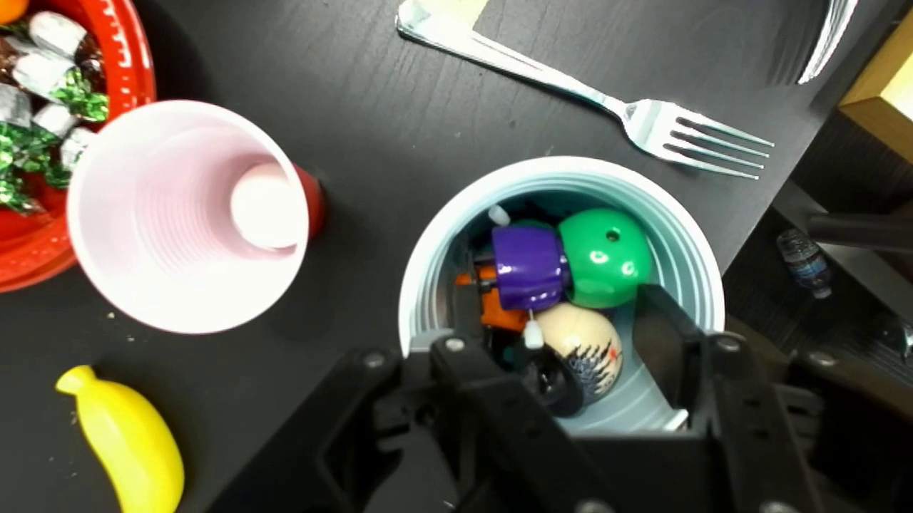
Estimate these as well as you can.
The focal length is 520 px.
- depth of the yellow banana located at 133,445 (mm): 262
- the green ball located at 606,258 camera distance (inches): 6.3
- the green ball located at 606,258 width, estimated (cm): 2.5
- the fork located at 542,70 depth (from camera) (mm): 262
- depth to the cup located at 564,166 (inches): 6.2
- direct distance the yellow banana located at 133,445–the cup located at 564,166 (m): 0.252
